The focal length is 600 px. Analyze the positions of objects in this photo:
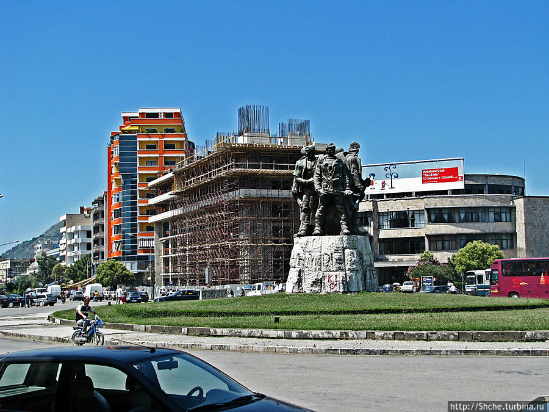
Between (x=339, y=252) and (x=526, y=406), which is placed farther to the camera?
(x=339, y=252)

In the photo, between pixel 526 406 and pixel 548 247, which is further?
pixel 548 247

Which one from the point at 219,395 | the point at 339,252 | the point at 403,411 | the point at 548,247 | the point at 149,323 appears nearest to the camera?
the point at 219,395

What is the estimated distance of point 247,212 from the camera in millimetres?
56250

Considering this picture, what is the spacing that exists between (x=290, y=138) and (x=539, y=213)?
28196mm

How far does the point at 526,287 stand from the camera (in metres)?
36.5

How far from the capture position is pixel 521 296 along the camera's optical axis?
36.4 metres

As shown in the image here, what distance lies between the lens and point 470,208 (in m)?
63.8

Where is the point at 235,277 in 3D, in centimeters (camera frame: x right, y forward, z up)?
(-365, 5547, -662)

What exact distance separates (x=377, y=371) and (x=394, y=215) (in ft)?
188

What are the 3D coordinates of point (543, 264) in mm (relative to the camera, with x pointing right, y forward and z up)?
(16142, 35844, -3510)

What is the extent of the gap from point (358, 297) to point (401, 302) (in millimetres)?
2016

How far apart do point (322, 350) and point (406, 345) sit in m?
1.98

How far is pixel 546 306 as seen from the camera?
76.8ft

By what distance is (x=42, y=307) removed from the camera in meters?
50.3

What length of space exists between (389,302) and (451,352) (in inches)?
337

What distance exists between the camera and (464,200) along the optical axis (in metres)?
63.7

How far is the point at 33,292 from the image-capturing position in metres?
71.7

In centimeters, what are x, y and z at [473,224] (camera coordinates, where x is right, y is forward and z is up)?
(2117, 6356, -201)

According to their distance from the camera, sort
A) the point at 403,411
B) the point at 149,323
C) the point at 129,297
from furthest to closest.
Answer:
1. the point at 129,297
2. the point at 149,323
3. the point at 403,411

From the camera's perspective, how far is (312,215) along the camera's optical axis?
27062mm

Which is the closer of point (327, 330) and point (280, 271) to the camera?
point (327, 330)

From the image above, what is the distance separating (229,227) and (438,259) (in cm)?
2315
